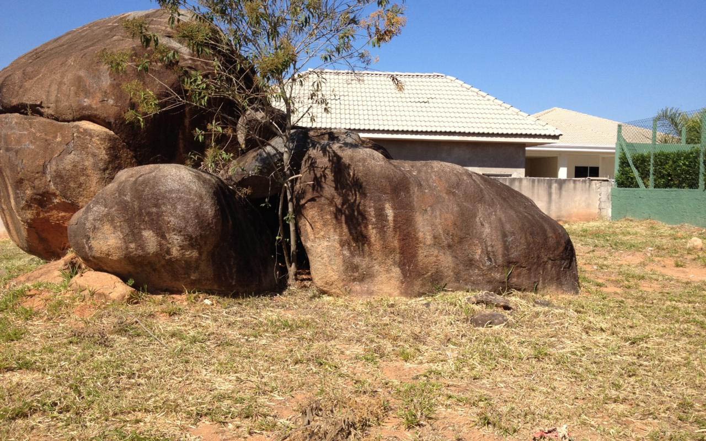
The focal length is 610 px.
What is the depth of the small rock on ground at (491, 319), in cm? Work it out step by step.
Endpoints: (470, 320), (507, 318)
Physical span: about 37.8 cm
Span in pixels = sqrt((507 - 470)^2 + (320 - 318)^2) = 37 px
Depth = focal length * physical span / span in pixels = 610 * 37.8 / 37 = 623.2 cm
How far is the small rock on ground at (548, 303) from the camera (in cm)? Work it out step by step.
Endpoints: (533, 301), (559, 307)
Physical span: about 28.5 cm
Span in pixels = sqrt((559 - 533)^2 + (307 - 301)^2) = 27 px
Depth = focal length * physical span / span in pixels = 610 * 28.5 / 27 = 643.9 cm
